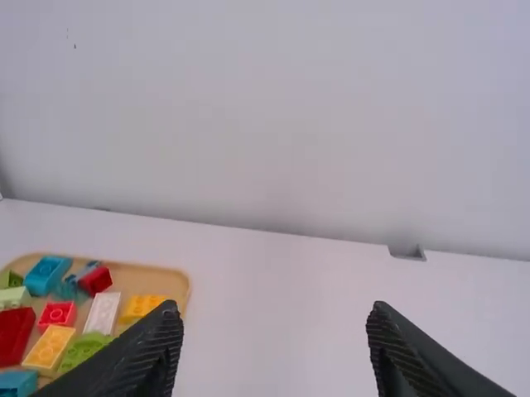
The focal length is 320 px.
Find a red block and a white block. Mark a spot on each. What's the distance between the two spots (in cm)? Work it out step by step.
Red block: pixel (56, 313), depth ≈ 39.8 cm
White block: pixel (102, 313), depth ≈ 41.0 cm
Difference across the image ≈ 5.1 cm
Depth difference = 41.0 - 39.8 = 1.2 cm
Distance = sqrt(difference across the image^2 + depth difference^2) = sqrt(5.1^2 + 1.2^2) = 5.2 cm
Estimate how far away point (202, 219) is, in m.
0.619
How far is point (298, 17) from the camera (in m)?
0.431
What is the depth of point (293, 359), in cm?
40.6
